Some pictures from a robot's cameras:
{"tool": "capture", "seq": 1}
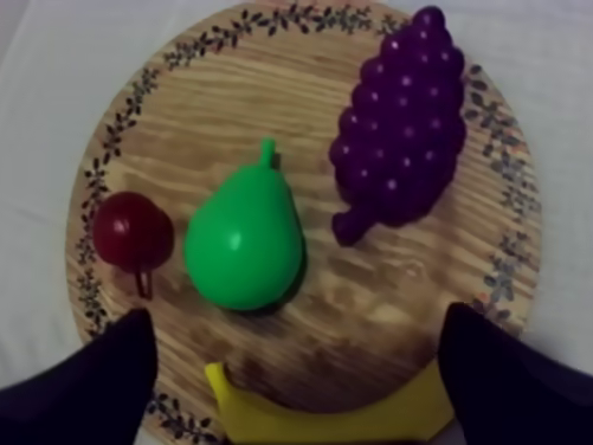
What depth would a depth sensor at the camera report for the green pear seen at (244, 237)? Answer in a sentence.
The distance between the lens and the green pear seen at (244, 237) is 23.5 centimeters.
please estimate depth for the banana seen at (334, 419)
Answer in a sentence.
From the lens, the banana seen at (334, 419) is about 22.3 centimeters away.
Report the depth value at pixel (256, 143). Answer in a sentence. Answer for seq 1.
The z-distance from the camera to pixel (256, 143) is 30.9 centimeters.
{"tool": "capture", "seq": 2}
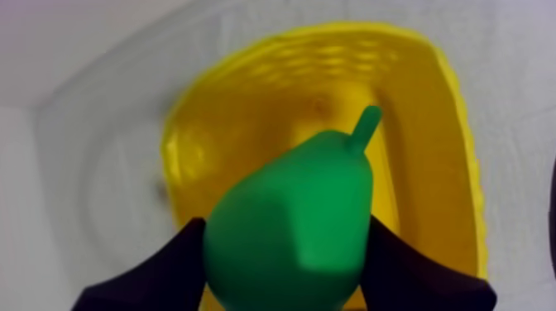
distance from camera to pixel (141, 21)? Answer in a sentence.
The distance from the camera to pixel (141, 21) is 34.0 centimeters.
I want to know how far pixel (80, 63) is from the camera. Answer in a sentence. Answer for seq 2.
Measured from the camera, pixel (80, 63) is 37.0 centimeters away.
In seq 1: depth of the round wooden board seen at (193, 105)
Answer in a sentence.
The range from the camera to the round wooden board seen at (193, 105) is 32.7 centimeters.
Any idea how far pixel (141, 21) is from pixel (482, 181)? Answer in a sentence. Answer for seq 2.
The vector from pixel (141, 21) to pixel (482, 181) has a length of 41.7 centimeters.
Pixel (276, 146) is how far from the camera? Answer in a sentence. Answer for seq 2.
The depth of pixel (276, 146) is 30.4 centimeters.
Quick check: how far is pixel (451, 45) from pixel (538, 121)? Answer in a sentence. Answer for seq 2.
From pixel (451, 45) to pixel (538, 121) it is 11.8 centimeters.
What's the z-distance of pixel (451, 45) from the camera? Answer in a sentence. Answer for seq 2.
The distance from the camera to pixel (451, 45) comes out to 26.5 centimeters.
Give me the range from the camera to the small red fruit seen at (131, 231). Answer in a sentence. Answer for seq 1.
The small red fruit seen at (131, 231) appears at a camera distance of 27.4 centimeters.
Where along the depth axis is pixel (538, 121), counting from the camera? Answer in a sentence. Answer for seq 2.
Seen from the camera, pixel (538, 121) lies at a depth of 23.8 centimeters.
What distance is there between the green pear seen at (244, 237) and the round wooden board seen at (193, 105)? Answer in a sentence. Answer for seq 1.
The segment joining the green pear seen at (244, 237) and the round wooden board seen at (193, 105) has a length of 14.1 centimeters.
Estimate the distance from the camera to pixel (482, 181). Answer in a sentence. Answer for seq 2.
Measured from the camera, pixel (482, 181) is 25.8 centimeters away.
